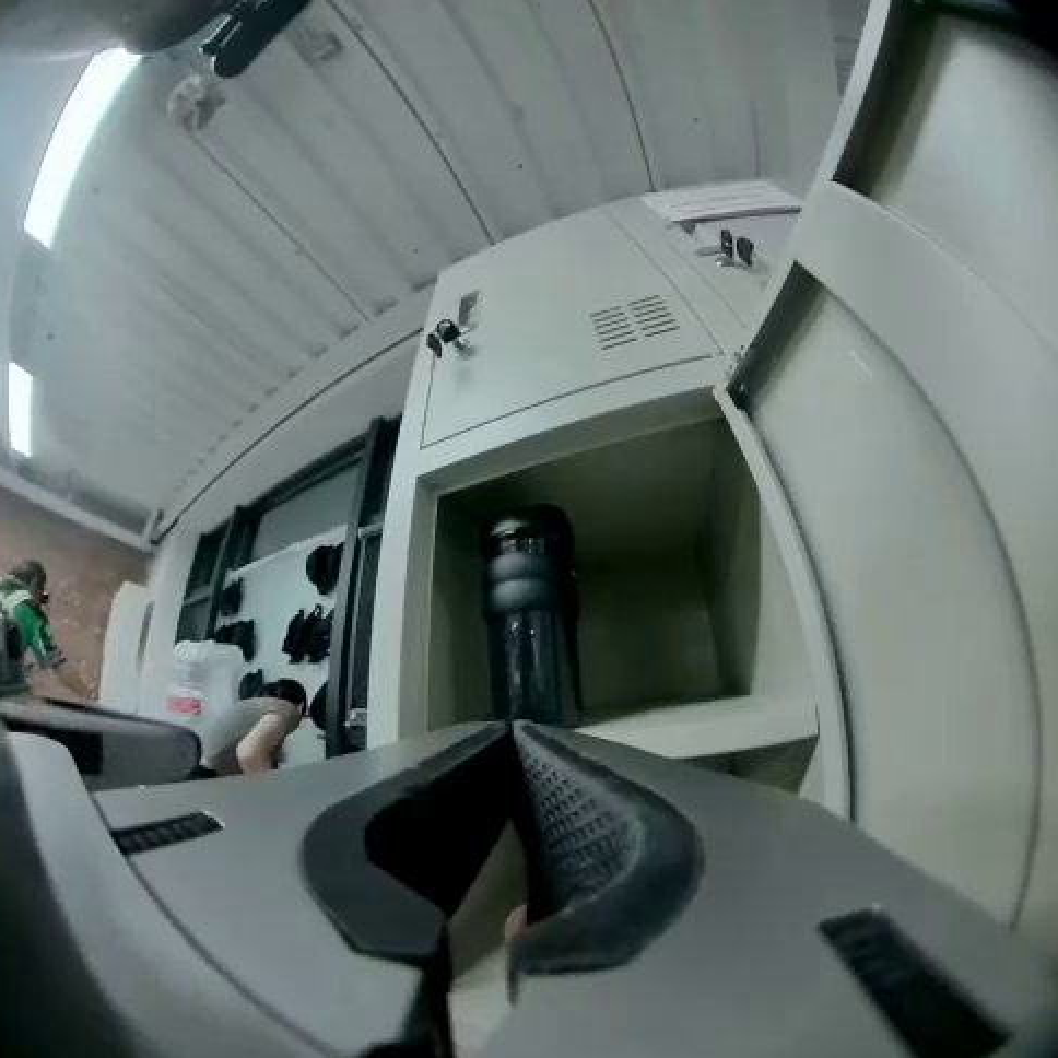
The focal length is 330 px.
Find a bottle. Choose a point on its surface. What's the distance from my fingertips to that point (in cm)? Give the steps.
Where the fingertips would meet: pixel (489, 714), depth ≈ 10.7 cm
Bottle: pixel (527, 619), depth ≈ 28.2 cm
Ahead = object depth - fingertip depth = 28.2 - 10.7 = 17.5 cm
Right of the fingertips ≈ 2.3 cm
Down from the fingertips ≈ 0.0 cm
Total distance = √(ahead² + right² + down²) = √(17.5² + 2.3² + 0.0²) = 17.7 cm
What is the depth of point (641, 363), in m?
0.230
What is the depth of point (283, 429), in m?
1.820
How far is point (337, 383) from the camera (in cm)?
165.0
